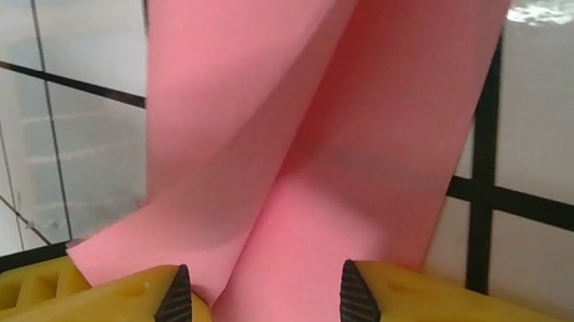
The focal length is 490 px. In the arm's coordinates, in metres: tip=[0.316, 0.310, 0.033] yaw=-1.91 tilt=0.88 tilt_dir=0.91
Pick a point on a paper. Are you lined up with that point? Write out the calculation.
Paper: at (321, 51)
Going straight down, the gripper lands at: (334, 252)
Error right in the image ≈ -0.002 m
Error up in the image ≈ 0.043 m
Image right, in the arm's axes = (cos(yaw), sin(yaw)) = (cos(-1.91), sin(-1.91)) = (-0.333, -0.943)
Image up, in the arm's axes = (-sin(yaw), cos(yaw)) = (0.943, -0.333)
Move = error right * image right + error up * image up = -0.002 * (-0.333, -0.943) + 0.043 * (0.943, -0.333) = (0.041, -0.012) m
New position = tip + move = (0.316, 0.310) + (0.041, -0.012) = (0.357, 0.298) m
Distance to move = sqrt(0.041^2 + (-0.012)^2) = 0.043 m
Lined up (within 0.02 m)? 0.043 >= 0.02, so no
